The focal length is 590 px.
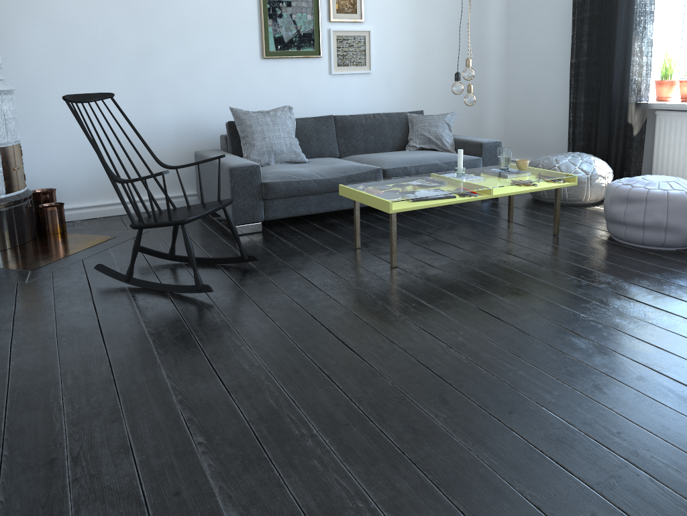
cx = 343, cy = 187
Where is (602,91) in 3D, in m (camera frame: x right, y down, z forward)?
(2.24, -0.83, 5.12)

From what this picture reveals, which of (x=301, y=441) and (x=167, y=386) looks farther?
(x=167, y=386)

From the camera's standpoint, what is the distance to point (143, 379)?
215 centimetres

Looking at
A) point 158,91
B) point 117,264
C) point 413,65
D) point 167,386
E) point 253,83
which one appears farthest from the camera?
point 413,65

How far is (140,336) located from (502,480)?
1.60 m

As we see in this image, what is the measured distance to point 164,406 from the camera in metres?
1.98

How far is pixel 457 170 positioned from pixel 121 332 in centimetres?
226

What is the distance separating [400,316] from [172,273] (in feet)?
4.53

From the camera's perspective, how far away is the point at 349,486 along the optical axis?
1569mm

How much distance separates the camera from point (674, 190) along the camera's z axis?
3462 millimetres

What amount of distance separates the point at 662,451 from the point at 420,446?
68 centimetres

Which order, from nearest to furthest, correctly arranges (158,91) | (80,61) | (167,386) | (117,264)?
(167,386)
(117,264)
(80,61)
(158,91)

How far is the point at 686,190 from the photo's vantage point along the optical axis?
3.46 metres

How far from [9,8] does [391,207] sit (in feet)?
10.4

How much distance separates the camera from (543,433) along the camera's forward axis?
178cm

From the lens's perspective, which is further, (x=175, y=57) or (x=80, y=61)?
(x=175, y=57)

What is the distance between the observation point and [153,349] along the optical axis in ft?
7.87

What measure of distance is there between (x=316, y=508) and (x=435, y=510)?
0.98 feet

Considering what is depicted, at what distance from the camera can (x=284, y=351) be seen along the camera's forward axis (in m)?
2.34

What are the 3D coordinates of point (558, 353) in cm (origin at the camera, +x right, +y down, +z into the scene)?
(83, 64, 227)

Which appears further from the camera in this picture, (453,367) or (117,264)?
(117,264)

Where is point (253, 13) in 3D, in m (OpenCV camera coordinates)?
(-0.77, -1.48, 5.01)

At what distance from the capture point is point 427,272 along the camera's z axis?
10.5ft
